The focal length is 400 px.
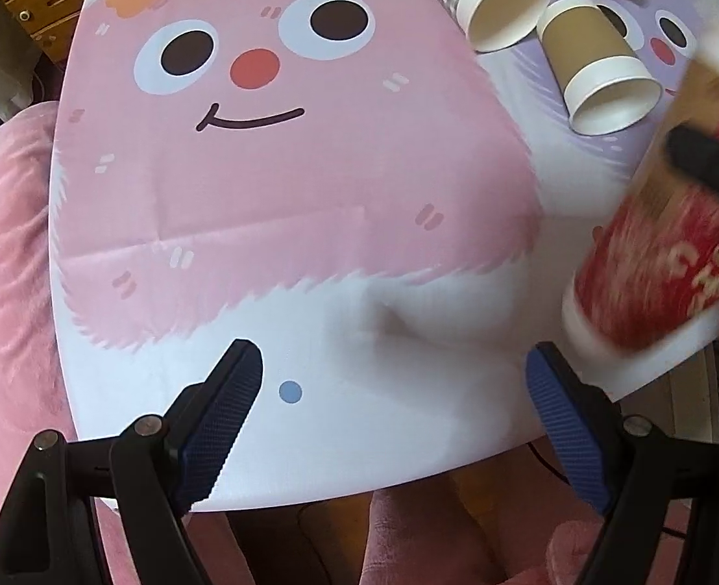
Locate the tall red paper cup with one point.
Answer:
(704, 217)

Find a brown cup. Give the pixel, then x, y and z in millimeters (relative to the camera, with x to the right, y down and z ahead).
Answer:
(597, 71), at (146, -132, 185)

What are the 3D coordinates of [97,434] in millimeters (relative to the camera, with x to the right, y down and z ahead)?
(-181, 104, 221)

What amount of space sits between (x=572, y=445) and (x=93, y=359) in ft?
0.887

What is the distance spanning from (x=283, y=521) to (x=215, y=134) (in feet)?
3.107

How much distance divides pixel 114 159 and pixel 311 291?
0.172m

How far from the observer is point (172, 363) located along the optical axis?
0.226m

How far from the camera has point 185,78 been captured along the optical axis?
240mm

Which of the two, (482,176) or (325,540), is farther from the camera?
(325,540)

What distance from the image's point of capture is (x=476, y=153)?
0.240 meters

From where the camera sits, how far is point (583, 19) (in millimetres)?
193

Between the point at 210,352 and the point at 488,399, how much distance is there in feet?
0.554

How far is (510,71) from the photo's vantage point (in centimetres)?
24.7

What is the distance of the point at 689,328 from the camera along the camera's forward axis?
0.784 feet

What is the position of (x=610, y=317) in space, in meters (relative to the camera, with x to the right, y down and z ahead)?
(0.125, 0.017, 0.172)

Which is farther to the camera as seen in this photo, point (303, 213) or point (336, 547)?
point (336, 547)

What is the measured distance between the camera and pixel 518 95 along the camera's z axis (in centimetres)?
24.5

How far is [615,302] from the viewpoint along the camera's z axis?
16.5cm
